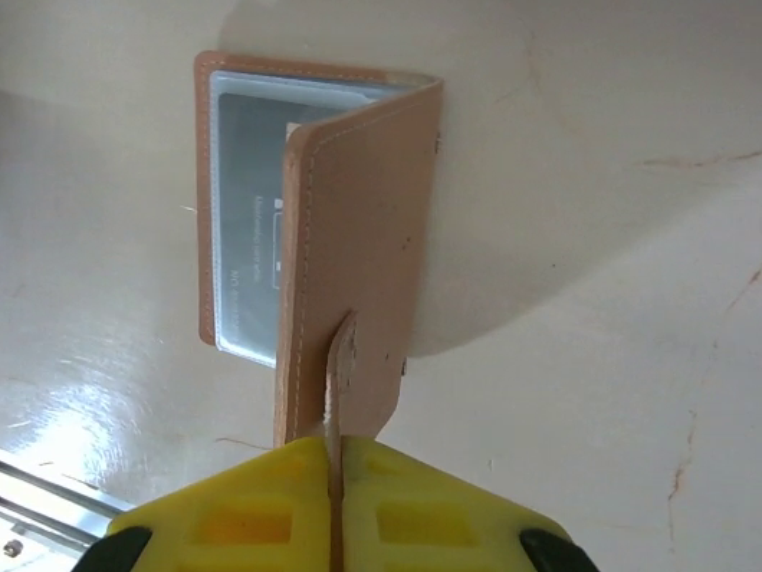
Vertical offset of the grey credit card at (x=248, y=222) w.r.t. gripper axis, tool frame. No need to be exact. up: 5 mm
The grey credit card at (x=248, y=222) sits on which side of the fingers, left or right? left
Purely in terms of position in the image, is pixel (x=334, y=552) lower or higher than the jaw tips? lower
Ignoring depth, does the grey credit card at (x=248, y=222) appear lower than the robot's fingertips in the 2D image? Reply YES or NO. NO
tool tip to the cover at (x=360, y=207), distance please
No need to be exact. 51 mm
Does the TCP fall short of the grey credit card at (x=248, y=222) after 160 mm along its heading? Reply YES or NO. NO
